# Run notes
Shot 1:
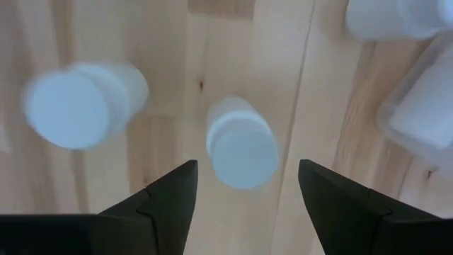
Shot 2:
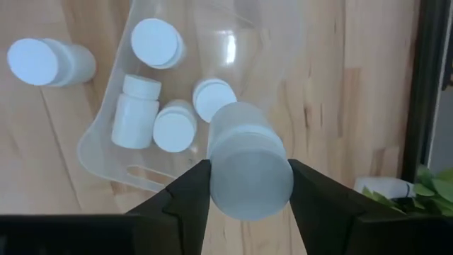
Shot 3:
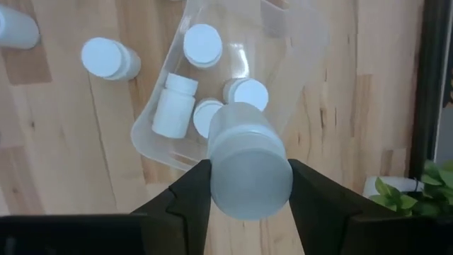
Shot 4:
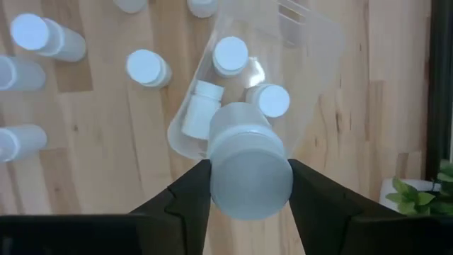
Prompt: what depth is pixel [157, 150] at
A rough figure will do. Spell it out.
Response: Thirty-three centimetres

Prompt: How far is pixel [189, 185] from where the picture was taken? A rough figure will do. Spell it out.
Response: Eight centimetres

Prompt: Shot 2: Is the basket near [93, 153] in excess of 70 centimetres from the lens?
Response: No

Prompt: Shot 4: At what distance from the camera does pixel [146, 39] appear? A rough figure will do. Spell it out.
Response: Thirty-one centimetres

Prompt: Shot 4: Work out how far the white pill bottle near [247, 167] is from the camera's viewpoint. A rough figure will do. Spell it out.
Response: Nine centimetres

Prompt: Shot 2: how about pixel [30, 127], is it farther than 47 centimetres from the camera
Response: No

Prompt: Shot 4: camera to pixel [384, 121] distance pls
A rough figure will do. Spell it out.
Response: Thirty-five centimetres

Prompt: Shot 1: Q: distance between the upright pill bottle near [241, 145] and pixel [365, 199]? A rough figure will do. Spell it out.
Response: Six centimetres

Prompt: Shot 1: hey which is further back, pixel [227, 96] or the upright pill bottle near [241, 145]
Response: Pixel [227, 96]

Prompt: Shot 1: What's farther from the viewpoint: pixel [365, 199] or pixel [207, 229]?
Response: Pixel [207, 229]

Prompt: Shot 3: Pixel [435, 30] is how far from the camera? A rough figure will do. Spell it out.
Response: Thirty-one centimetres

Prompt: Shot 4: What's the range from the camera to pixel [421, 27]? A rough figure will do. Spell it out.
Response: Thirty-four centimetres

